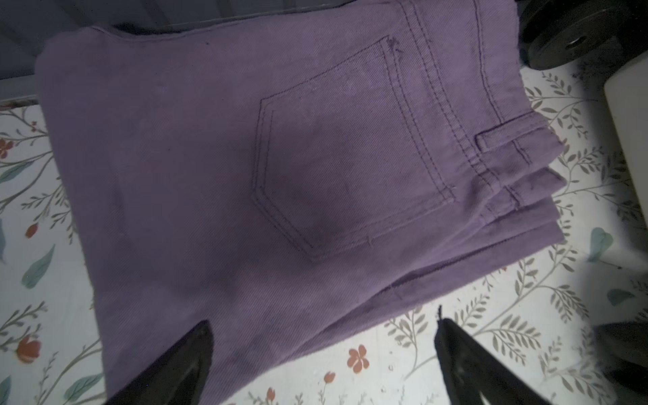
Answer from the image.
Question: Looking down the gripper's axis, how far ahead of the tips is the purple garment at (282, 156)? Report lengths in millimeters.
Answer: 103 mm

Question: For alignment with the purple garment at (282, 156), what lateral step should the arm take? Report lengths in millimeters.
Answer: 29 mm left

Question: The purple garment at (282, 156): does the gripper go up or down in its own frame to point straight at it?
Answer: up

